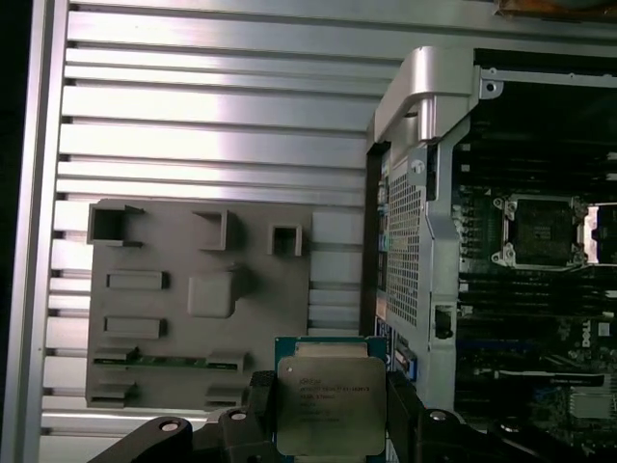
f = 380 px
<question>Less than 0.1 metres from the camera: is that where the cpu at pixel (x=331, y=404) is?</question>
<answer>No</answer>
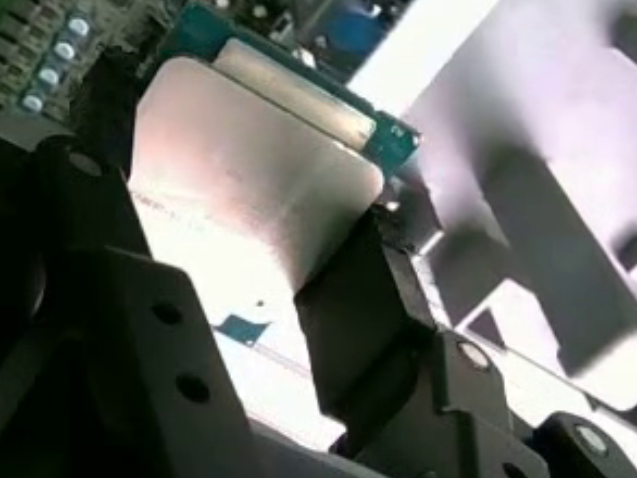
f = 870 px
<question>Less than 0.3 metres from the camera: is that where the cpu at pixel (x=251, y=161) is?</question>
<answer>Yes</answer>
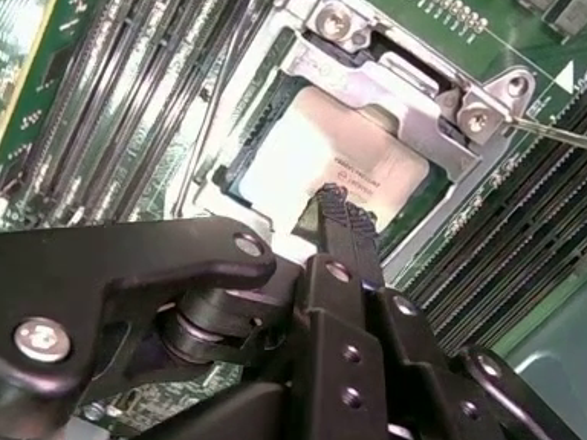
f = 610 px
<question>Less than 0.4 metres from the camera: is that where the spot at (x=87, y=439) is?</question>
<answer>Yes</answer>
